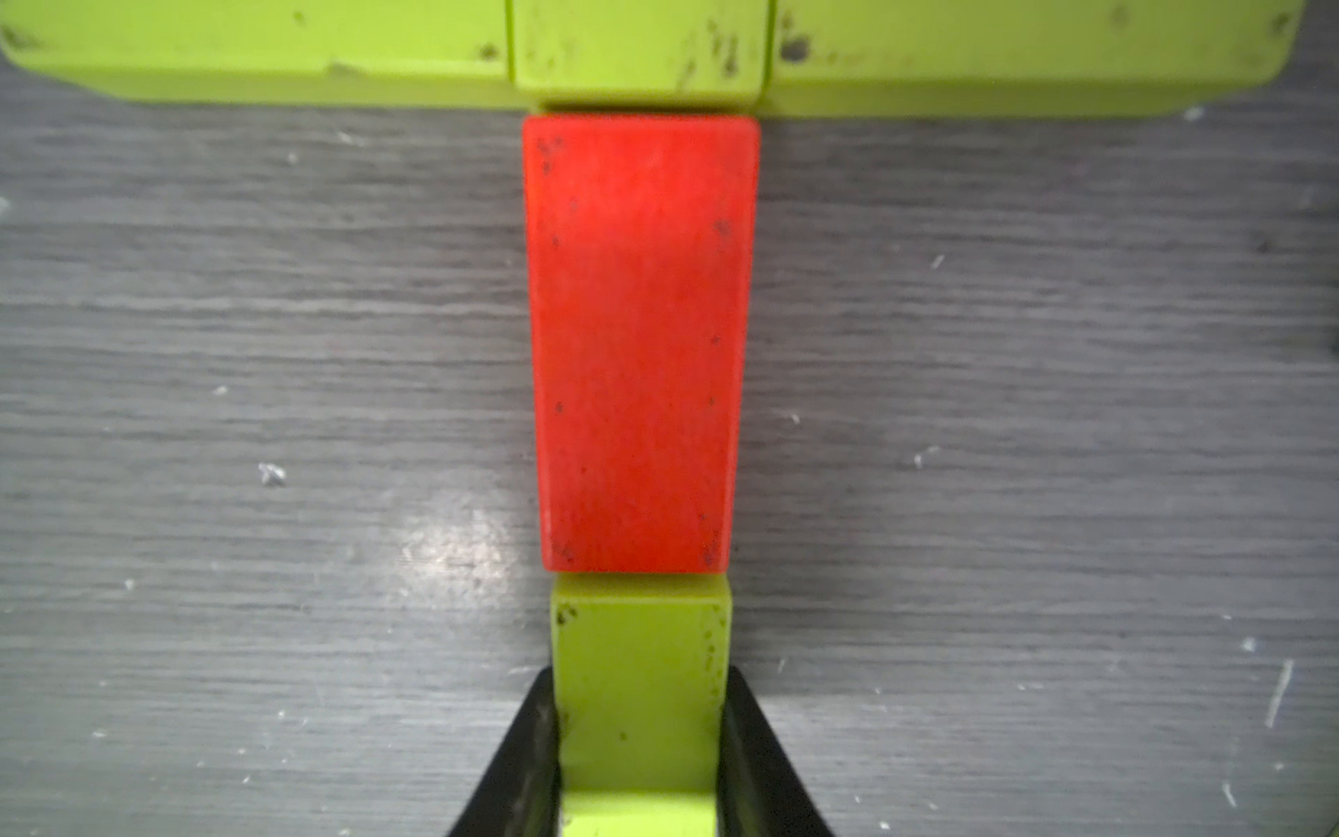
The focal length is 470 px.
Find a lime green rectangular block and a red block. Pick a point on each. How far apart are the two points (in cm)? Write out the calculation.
Lime green rectangular block: pixel (634, 806), depth ≈ 7.9 cm
Red block: pixel (644, 443), depth ≈ 6.4 cm
Offset in the image plane ≈ 5.8 cm
Depth offset = 7.9 - 6.4 = 1.5 cm
Straight-line distance = √(offset in the image plane² + depth offset²) = √(5.8² + 1.5²) = 6.0 cm
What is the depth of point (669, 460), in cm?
6.5
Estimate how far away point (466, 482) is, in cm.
8.4
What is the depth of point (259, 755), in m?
0.103
